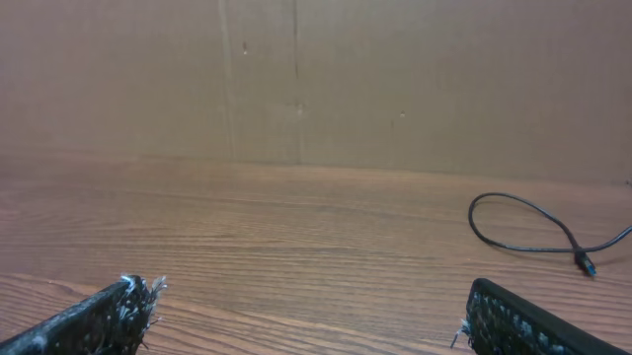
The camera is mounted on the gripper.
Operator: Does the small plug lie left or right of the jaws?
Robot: Right
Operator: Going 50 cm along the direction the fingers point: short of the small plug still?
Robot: No
